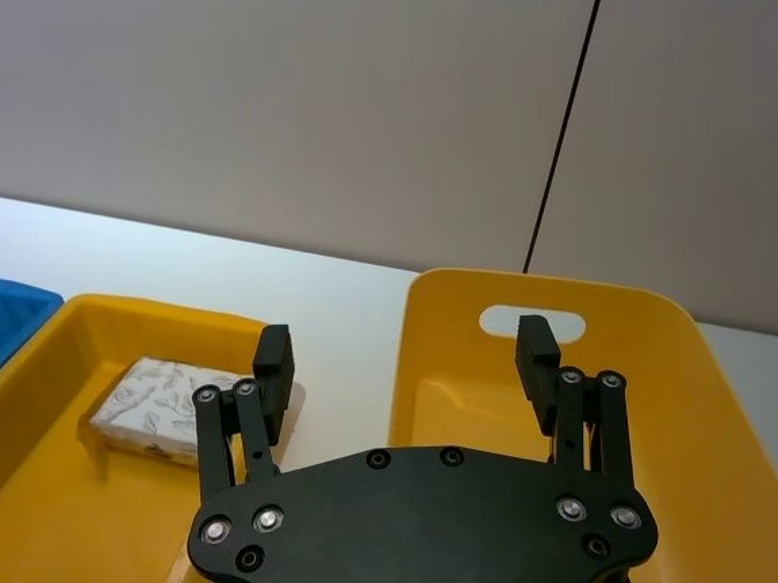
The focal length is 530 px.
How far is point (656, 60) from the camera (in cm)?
41.7
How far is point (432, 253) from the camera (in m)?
0.568
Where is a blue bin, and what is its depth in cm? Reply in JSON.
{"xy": [0, 311], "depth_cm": 41.1}
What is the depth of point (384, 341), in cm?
49.0
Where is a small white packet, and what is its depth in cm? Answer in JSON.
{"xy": [145, 417], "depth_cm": 35.9}
